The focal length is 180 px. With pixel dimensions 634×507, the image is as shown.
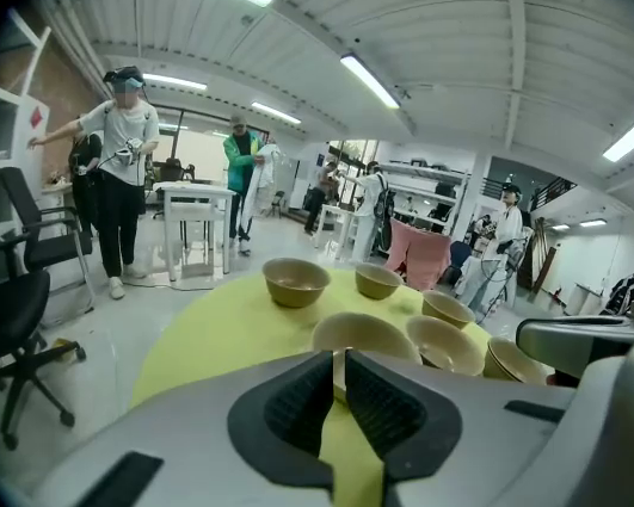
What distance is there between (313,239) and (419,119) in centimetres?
327.3

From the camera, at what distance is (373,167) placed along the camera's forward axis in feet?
7.640

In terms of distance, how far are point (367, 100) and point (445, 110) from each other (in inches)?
56.20

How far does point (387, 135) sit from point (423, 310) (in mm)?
4763

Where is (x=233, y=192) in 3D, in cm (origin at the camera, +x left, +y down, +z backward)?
(74.7, -54.2, -153.3)

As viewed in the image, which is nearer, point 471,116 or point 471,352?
point 471,352

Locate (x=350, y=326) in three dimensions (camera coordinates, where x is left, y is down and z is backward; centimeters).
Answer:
(-4.1, 9.3, -21.7)

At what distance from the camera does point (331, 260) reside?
270.9 cm

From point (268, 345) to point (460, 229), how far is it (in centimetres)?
375.0

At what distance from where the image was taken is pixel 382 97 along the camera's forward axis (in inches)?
80.54

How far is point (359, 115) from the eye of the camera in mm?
3423

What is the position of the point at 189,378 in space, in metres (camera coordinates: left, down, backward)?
(0.132, 0.122, -0.141)

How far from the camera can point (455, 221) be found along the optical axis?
2.806 m

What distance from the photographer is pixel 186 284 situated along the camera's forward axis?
152.6 centimetres

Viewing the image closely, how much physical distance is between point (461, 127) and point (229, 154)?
3.860 m

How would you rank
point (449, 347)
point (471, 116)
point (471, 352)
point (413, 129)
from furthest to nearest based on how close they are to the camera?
1. point (413, 129)
2. point (471, 116)
3. point (449, 347)
4. point (471, 352)

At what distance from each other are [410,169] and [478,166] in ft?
4.333

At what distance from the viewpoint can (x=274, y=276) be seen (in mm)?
319

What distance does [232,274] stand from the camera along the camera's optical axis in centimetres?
185.2

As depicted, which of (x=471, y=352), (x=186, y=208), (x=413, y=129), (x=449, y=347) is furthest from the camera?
(x=413, y=129)

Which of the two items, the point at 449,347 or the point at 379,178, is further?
the point at 379,178

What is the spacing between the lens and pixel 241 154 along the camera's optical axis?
1.955m

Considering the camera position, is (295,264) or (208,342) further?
(295,264)
